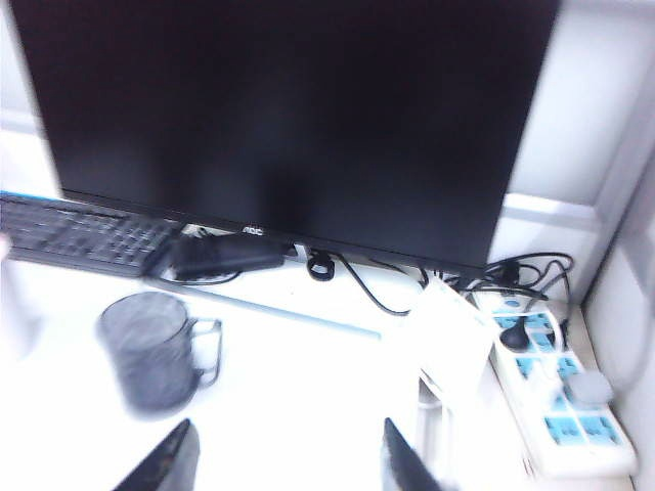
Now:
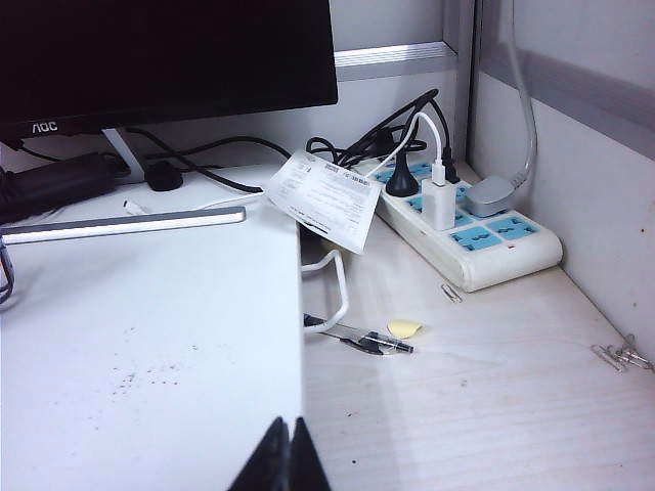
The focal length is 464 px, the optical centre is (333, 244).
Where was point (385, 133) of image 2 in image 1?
[514, 266]
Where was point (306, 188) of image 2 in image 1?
[434, 329]
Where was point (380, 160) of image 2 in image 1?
[502, 293]
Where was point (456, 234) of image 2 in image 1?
[550, 420]
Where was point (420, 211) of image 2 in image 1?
[525, 377]
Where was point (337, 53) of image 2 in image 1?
hidden
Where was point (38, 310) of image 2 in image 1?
[228, 392]
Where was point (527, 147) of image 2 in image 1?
[638, 356]
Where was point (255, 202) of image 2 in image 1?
[389, 323]
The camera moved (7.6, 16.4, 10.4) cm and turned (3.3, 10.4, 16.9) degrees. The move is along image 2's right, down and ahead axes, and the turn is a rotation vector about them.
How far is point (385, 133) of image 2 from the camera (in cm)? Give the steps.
In image 1: (514, 266)
Lens distortion: small
Corrected for the turn = (514, 266) rotated by (-3.3, -10.4, -16.9) degrees = (426, 252)
Parallax in y = 252 - 133 = 119 px
Pixels from centre = 252 - 244 = 8 px
Depth = (focal length × move down - pixels from centre × move ahead) / parallax = (464 × 16.4 - 8 × 10.4) / 119 = (7609.6 - 83.2) / 119 = 7526.4 / 119 = 63.2 cm
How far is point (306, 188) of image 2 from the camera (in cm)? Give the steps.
In image 1: (434, 329)
Lens distortion: small
Corrected for the turn = (434, 329) rotated by (-3.3, -10.4, -16.9) degrees = (374, 333)
Parallax in y = 333 - 188 = 145 px
Pixels from centre = 333 - 244 = 89 px
Depth = (focal length × move down - pixels from centre × move ahead) / parallax = (464 × 16.4 - 89 × 10.4) / 145 = (7609.6 - 925.6) / 145 = 6684 / 145 = 46.1 cm
